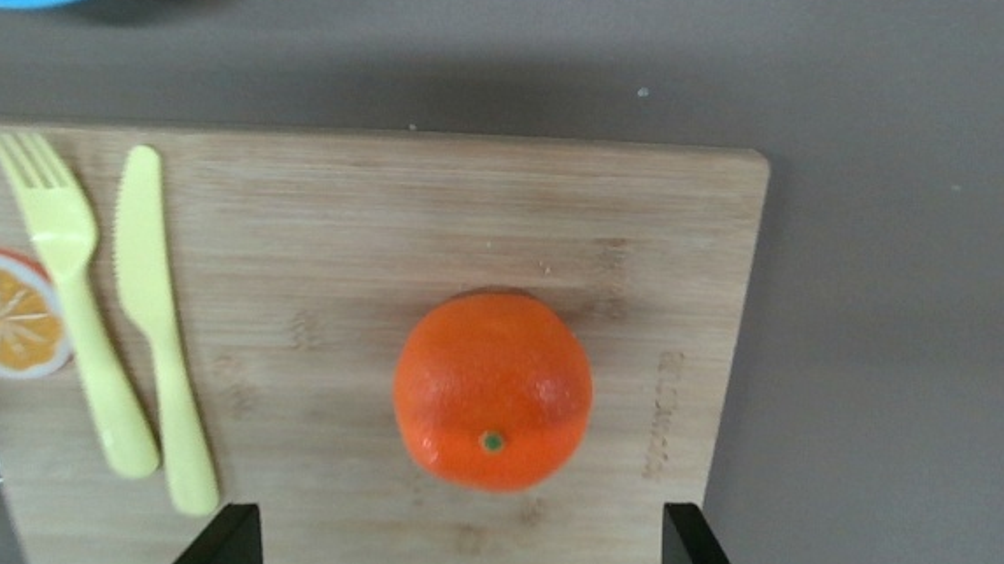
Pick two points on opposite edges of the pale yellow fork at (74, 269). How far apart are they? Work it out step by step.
Real span ≈ 15.5 cm
Edge pixels: (23, 131), (151, 474)
Span in the image = √((151 − 23)² + (474 − 131)²) = 366 px
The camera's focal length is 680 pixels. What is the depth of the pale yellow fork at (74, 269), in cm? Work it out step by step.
Depth = focal length × real span ÷ span in the image = 680 × 15.5 ÷ 366 = 28.8 cm
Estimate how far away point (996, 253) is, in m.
0.283
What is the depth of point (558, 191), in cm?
25.8
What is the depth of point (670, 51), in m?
0.250
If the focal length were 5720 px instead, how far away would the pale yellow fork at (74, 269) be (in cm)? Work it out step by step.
Depth = focal length × real span ÷ span in the image = 5720 × 15.5 ÷ 366 = 242.2 cm
